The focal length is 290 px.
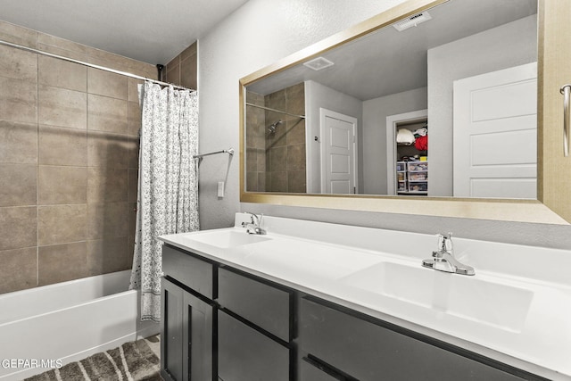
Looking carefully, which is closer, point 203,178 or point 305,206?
point 305,206

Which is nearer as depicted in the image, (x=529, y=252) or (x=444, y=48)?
(x=529, y=252)

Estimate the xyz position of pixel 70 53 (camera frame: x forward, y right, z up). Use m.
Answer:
(2.46, -1.81, 1.15)

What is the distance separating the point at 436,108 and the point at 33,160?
2.79 meters

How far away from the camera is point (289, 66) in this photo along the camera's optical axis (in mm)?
1637

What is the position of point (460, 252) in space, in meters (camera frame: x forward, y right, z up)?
(1.01, 0.61, -0.22)

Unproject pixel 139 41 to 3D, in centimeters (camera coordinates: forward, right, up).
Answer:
(246, -123, 126)

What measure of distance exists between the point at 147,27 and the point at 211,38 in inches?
19.1

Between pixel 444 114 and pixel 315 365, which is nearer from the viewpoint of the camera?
pixel 315 365

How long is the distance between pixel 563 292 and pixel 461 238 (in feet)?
0.96

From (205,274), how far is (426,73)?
121 cm

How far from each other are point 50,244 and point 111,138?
1.00 m

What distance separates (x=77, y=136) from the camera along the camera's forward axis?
8.11 feet

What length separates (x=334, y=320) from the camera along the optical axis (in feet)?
2.48

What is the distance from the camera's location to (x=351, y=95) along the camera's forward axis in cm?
137

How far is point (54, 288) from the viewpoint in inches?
89.2

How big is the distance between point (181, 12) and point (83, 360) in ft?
7.92

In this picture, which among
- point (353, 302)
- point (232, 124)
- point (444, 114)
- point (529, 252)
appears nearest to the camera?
point (353, 302)

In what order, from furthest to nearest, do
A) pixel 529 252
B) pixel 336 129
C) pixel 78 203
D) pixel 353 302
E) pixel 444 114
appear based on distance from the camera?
pixel 78 203 > pixel 336 129 > pixel 444 114 > pixel 529 252 > pixel 353 302

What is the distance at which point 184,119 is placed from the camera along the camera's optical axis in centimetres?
232

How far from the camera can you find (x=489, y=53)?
38.0 inches

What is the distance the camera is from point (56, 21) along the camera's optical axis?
7.13ft

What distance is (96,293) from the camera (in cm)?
249
